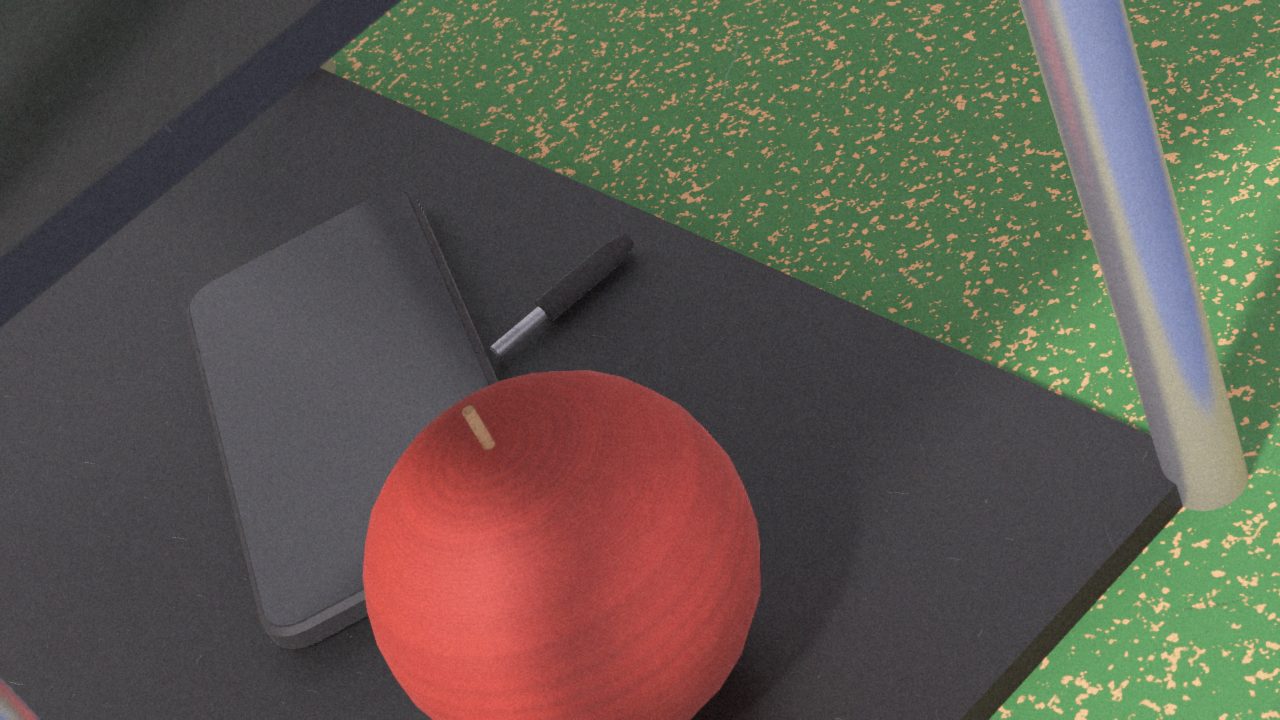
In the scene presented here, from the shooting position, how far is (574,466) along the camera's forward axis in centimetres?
40.0

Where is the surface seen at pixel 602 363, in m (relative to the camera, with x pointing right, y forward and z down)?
(-0.010, 0.534, 0.001)

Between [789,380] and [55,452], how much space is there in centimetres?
22.4

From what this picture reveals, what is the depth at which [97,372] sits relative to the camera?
0.616 m

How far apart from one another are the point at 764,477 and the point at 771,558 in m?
0.025

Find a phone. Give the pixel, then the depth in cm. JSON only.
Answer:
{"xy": [328, 396], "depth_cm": 55.2}

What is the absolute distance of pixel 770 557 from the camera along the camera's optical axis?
1.526 feet

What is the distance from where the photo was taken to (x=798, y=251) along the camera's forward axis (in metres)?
0.548

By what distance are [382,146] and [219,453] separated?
0.126 meters

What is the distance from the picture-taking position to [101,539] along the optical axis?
559 millimetres

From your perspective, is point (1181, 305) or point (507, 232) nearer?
point (1181, 305)

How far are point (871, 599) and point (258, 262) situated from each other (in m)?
0.244

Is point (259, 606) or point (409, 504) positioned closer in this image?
point (409, 504)

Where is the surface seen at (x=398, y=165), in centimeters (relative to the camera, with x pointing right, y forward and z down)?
(-7.4, 63.5, -5.9)

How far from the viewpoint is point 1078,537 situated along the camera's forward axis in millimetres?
437

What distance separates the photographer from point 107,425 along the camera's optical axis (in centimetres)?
59.5

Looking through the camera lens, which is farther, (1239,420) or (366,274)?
(366,274)

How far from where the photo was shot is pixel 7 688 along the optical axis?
0.885 ft
